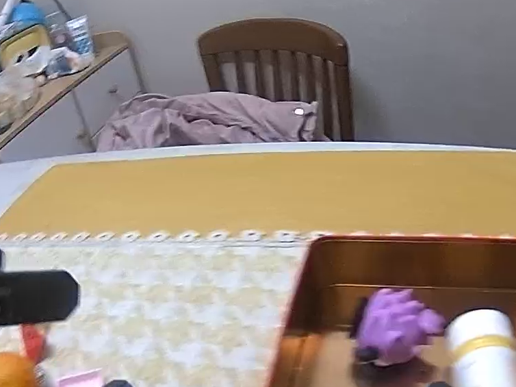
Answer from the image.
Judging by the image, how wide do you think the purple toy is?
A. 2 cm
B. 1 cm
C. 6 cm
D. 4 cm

C. 6 cm

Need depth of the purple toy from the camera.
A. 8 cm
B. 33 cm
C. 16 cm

B. 33 cm

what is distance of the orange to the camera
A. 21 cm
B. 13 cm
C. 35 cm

C. 35 cm

